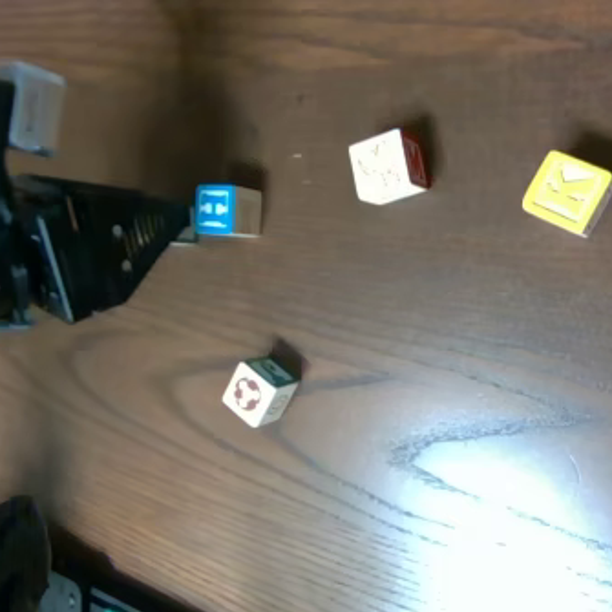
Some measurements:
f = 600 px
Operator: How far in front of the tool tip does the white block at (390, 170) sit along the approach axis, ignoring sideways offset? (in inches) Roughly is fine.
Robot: That'd be 10 in.
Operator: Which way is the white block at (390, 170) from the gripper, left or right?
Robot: The answer is right.
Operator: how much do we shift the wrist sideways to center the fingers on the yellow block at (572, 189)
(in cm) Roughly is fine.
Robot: 11 cm right.
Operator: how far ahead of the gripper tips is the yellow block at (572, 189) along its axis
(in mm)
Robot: About 195 mm along the axis.
